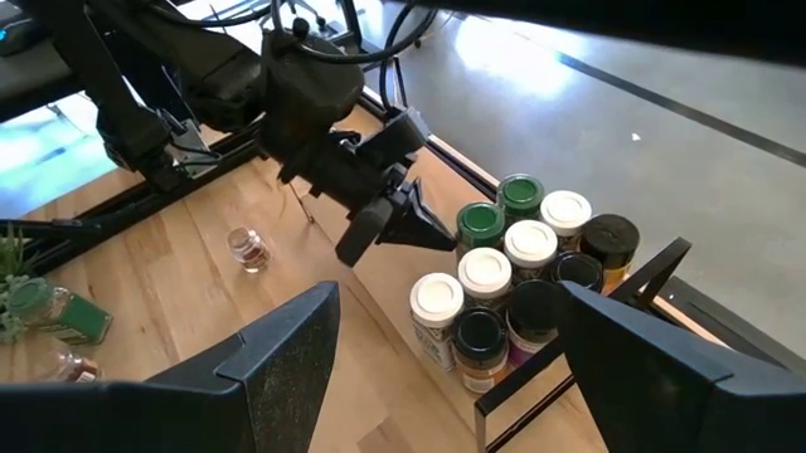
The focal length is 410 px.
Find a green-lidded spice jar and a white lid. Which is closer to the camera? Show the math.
Green-lidded spice jar: pixel (54, 310), depth: about 48.5 cm
White lid: pixel (530, 239), depth: about 35.7 cm
Depths: 35.7 < 48.5
Closer to the camera: white lid
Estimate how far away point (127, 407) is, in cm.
3.7
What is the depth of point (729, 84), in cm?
182.1
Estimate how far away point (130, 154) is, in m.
0.598
